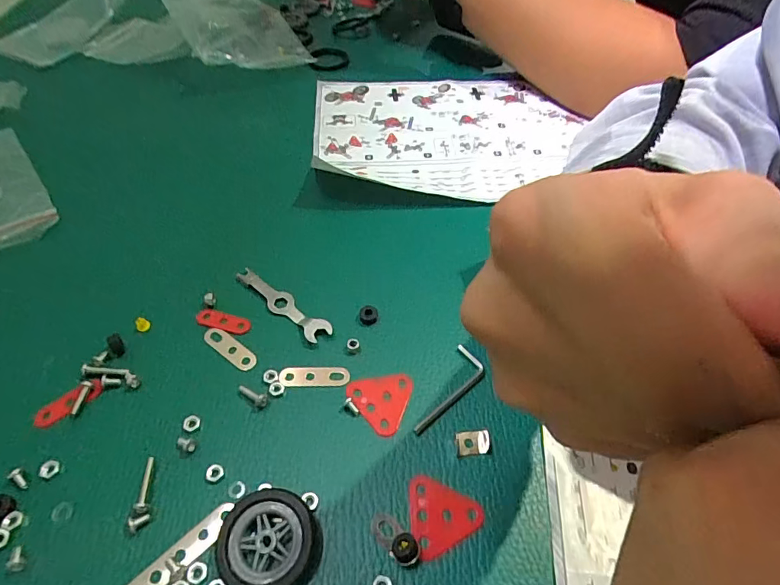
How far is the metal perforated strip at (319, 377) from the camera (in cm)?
22.5
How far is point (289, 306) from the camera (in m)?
0.247
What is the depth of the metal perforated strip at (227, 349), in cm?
23.4
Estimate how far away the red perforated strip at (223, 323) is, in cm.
24.5
